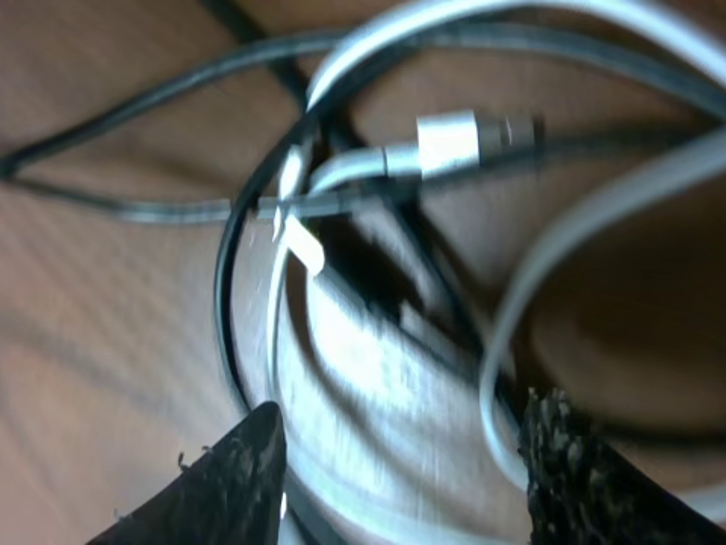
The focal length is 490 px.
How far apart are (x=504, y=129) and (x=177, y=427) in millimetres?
142

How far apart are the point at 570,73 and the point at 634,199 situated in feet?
0.105

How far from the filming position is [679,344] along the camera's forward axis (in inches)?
4.27

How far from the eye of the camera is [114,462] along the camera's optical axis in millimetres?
186

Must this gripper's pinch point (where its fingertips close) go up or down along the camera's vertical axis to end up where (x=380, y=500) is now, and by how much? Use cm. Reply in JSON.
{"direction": "down", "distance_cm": 3.3}

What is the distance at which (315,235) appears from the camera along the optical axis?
13.8 cm

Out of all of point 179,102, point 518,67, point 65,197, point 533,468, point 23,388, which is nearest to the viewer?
point 533,468

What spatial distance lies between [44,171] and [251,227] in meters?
0.086

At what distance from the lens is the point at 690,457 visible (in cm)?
11.1

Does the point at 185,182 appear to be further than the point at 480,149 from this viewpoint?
Yes

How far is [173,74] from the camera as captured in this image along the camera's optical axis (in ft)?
0.492

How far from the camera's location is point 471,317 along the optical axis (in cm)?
12.6

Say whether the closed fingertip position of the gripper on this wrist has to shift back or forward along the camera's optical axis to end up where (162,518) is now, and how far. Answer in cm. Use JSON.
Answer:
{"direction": "back", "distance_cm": 3.3}

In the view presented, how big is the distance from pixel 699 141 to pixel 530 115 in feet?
0.120

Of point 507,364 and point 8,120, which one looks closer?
point 507,364

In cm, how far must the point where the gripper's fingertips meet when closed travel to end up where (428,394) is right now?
4.1

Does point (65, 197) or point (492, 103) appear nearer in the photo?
point (492, 103)

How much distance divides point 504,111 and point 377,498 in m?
0.114

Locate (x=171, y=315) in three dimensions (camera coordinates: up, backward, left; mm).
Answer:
(-14, -165, 62)

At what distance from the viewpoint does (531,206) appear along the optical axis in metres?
0.117

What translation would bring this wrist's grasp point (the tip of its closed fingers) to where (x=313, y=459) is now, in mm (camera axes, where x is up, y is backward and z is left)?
(-23, -57, 20)

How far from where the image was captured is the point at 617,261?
4.36 inches

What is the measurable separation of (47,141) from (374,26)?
0.404 feet

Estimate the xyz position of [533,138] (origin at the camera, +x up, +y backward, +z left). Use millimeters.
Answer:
(32, -114, -41)

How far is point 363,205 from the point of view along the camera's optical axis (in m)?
0.133

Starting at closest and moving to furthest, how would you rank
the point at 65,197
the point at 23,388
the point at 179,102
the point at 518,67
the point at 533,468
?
the point at 533,468 < the point at 518,67 < the point at 179,102 < the point at 65,197 < the point at 23,388

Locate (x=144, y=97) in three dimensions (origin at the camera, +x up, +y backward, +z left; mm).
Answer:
(54, -155, 67)
